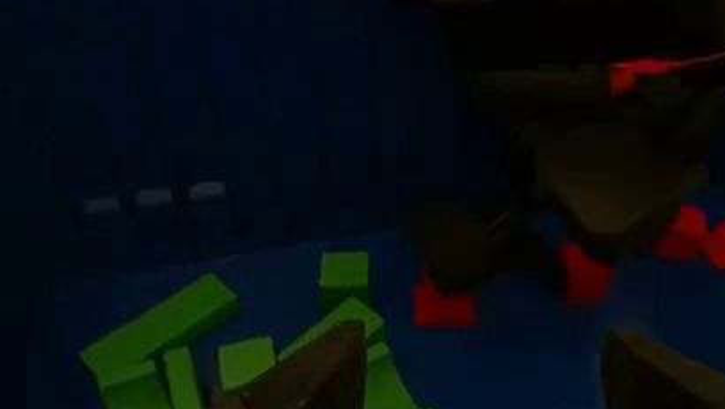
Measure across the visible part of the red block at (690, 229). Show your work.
Real size ≈ 4.1 cm
Opposite edges: (671, 259), (702, 212)
Size in pixels = √((702 - 671)² + (259 - 212)²) = 56 px
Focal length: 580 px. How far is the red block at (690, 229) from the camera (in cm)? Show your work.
Distance from the camera = focal length · real size / size in pixels = 580 · 4.1 / 56 = 42.5 cm
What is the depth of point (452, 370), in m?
0.354
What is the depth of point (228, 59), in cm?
32.5
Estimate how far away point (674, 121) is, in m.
0.235
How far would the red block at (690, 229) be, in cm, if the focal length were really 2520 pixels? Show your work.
Distance from the camera = focal length · real size / size in pixels = 2520 · 4.1 / 56 = 184.5 cm
